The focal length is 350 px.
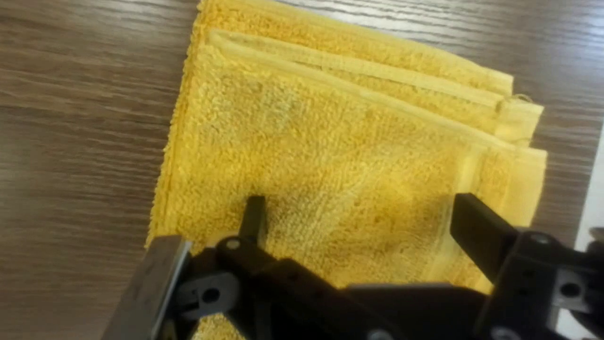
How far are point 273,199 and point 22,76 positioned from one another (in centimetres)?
11.9

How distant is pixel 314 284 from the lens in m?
0.09

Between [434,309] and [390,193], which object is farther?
[390,193]

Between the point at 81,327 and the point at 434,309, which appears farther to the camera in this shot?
the point at 81,327

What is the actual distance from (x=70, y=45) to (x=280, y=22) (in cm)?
9.1

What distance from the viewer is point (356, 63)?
15.8 cm

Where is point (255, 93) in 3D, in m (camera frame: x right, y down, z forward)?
(-0.020, -0.034, 0.153)

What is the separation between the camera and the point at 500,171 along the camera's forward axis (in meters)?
0.17

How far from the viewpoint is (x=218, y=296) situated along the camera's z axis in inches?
4.14

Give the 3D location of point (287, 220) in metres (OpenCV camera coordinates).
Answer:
(-0.007, 0.023, 0.162)

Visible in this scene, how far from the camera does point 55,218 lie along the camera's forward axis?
0.16 meters

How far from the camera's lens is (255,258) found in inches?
4.23

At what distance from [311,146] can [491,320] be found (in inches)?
4.01

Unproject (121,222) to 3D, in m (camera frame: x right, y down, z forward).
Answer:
(-0.084, 0.024, 0.162)

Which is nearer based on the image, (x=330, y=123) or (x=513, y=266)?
(x=513, y=266)

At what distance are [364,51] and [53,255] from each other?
0.17 meters

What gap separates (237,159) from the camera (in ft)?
0.51

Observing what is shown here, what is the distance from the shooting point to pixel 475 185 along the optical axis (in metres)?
0.17

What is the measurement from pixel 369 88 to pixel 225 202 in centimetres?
8.5

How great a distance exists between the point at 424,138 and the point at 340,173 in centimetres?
4.3

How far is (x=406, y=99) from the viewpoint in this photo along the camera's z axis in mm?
162
